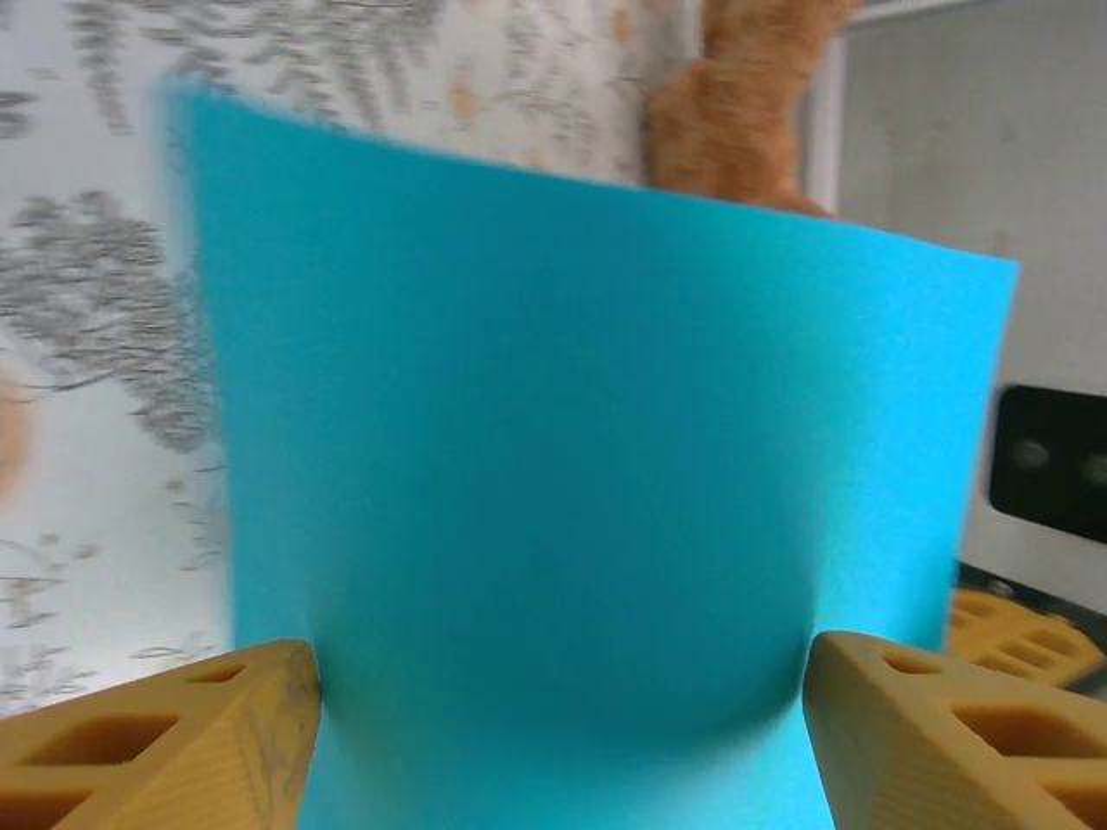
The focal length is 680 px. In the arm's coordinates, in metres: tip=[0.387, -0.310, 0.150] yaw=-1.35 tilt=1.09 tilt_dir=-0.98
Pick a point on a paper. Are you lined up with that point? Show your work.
Paper: pixel (578, 445)
Where the gripper would land if it went straight down: (560, 668)
Gap right in the picture ≈ -0.007 m (measured parallel to the ground, though from here the point appears right of the landing spot)
Gap up in the picture ≈ 0.032 m
Picture right, in the arm's axes = (cos(yaw), sin(yaw)) = (cos(-1.35), sin(-1.35)) = (0.219, -0.976)
Picture up, in the arm's axes = (-sin(yaw), cos(yaw)) = (0.976, 0.219)
Move = gap right × picture right + gap up × picture up = -0.007 × (0.219, -0.976) + 0.032 × (0.976, 0.219) = (0.030, 0.014) m
Goal = tip + move = (0.387, -0.310) + (0.030, 0.014) = (0.417, -0.296) m
Distance to move = √(0.030² + 0.014²) = 0.033 m
Lined up (within 0.02 m)? 0.033 ≥ 0.02, so no
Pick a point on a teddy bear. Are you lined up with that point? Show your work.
Teddy bear: pixel (720, 142)
Where the gripper would land if it went straight down: (560, 668)
Gap right in the picture ≈ 0.320 m
Gap up in the picture ≈ 0.153 m
Picture right, in the arm's axes = (cos(yaw), sin(yaw)) = (cos(-1.35), sin(-1.35)) = (0.219, -0.976)
Picture up, in the arm's axes = (-sin(yaw), cos(yaw)) = (0.976, 0.219)
Move = gap right × picture right + gap up × picture up = 0.320 × (0.219, -0.976) + 0.153 × (0.976, 0.219) = (0.219, -0.279) m
Goal = tip + move = (0.387, -0.310) + (0.219, -0.279) = (0.606, -0.589) m
Distance to move = √(0.219² + (-0.279)²) = 0.355 m
Lined up (within 0.02 m)? 0.355 ≥ 0.02, so no
